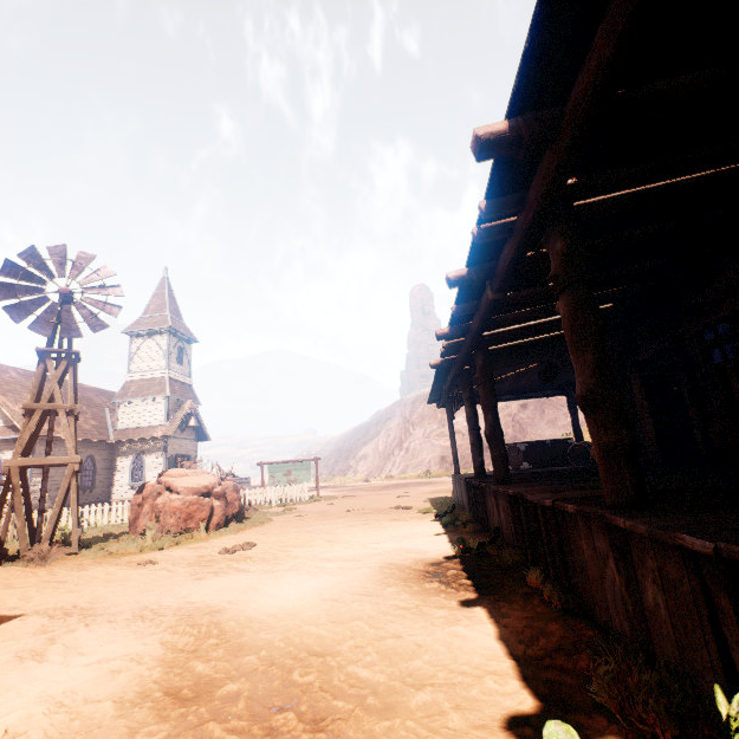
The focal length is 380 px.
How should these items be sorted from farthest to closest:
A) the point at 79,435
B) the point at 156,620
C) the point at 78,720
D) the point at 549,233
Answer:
the point at 79,435 → the point at 156,620 → the point at 549,233 → the point at 78,720

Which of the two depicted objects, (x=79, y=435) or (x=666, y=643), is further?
(x=79, y=435)

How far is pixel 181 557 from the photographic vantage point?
316 inches

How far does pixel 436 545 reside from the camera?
6.68 metres

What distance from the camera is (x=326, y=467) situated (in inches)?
2583

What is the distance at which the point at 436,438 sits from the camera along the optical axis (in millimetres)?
46437

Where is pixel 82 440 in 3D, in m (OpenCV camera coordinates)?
(-18.78, 4.69, 24.94)

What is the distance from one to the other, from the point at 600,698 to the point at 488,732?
67cm

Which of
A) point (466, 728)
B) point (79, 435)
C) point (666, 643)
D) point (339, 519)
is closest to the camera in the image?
point (466, 728)

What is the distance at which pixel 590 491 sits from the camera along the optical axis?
4217 millimetres

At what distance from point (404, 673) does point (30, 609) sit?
18.3ft

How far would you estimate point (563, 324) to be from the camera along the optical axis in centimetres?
325

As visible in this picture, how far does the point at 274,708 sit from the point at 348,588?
2361mm

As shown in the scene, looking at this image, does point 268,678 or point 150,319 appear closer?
point 268,678

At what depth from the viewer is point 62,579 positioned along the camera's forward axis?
683cm

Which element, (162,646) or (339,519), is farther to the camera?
(339,519)

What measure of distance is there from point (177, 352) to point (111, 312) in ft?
68.7

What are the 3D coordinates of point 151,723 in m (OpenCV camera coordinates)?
(-1.39, 2.28, 2.43)

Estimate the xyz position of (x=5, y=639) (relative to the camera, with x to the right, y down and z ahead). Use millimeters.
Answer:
(-3985, 2962, 4159)

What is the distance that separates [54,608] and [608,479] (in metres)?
6.88

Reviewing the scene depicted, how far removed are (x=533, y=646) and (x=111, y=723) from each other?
9.79 ft

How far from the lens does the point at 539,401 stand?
46.9 meters

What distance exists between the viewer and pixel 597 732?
1.94 m
